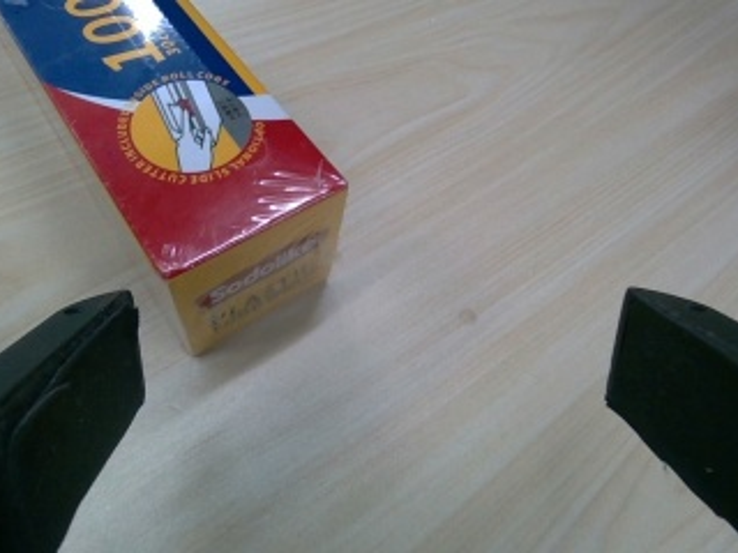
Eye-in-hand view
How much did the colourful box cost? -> I can't tell the price from the photo.
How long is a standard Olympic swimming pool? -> 50 metres
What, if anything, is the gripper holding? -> The gripper isn't holding anything.
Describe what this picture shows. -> A red, blue and yellow box wrapped in shiny film sits on a light wood-grain surface, with two dark gripper fingers at the left and right edges.
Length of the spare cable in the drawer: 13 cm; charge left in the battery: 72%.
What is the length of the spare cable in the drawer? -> 13 cm
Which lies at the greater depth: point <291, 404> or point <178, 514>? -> point <291, 404>
